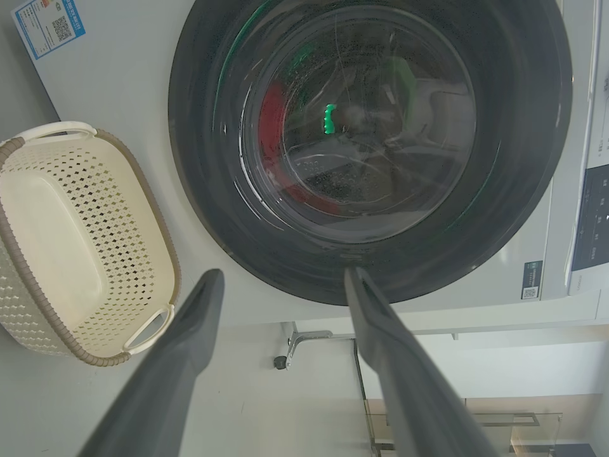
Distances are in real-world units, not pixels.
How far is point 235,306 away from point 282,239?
0.514 feet

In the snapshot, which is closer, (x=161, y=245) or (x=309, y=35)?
(x=309, y=35)

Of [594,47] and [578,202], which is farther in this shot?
[578,202]

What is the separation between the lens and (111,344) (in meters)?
0.404

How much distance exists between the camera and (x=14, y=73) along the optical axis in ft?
1.292

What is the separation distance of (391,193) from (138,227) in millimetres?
379

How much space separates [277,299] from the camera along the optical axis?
1.684ft

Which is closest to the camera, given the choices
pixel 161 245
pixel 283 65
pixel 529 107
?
pixel 529 107

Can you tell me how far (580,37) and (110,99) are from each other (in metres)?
0.563

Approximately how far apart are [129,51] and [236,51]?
0.141 m

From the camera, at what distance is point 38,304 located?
0.281 meters

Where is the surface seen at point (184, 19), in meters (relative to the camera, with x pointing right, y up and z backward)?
(-0.141, 0.247, -0.361)

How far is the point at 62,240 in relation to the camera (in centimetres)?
44.7

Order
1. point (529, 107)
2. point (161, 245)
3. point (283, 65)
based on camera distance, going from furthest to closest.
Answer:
point (161, 245)
point (283, 65)
point (529, 107)

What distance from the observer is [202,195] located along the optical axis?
40.9cm

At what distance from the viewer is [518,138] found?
1.182 ft

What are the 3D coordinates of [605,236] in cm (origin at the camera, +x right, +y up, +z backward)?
(40.5, -1.1, -42.9)

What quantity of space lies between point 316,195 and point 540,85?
11.19 inches

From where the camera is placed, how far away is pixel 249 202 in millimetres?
459

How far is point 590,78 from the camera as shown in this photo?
362 millimetres

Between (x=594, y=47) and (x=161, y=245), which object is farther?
(x=161, y=245)

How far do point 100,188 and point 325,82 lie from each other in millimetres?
349

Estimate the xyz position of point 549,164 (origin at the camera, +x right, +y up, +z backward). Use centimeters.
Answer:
(27.3, 7.1, -36.0)
